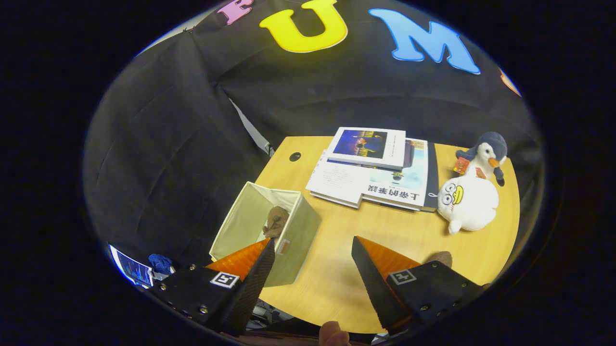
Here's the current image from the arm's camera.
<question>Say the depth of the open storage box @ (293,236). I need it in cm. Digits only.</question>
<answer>32.8</answer>
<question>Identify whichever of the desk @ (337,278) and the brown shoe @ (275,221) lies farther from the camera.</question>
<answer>brown shoe</answer>
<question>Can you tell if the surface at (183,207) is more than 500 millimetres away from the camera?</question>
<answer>Yes</answer>
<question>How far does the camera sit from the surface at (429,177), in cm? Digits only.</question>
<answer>36.7</answer>
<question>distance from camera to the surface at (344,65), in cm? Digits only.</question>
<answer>41.4</answer>
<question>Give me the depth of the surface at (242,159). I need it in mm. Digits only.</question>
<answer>1021</answer>
